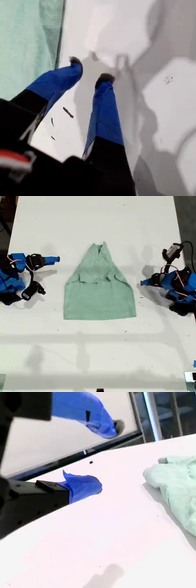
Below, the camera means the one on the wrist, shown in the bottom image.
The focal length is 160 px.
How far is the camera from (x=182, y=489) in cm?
14.2

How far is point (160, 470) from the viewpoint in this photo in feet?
0.65

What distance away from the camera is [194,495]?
124 mm

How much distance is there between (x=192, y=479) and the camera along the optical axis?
6.39 inches

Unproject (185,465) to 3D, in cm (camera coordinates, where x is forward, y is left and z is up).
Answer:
(20.1, -11.3, 3.2)

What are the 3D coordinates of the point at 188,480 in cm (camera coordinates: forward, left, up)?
(16.1, -9.4, 1.1)

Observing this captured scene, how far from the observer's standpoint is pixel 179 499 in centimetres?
12.8

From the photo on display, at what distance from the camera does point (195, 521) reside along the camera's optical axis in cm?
9.9

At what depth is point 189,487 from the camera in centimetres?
14.4

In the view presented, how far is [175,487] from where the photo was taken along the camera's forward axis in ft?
0.49

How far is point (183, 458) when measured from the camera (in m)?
0.21
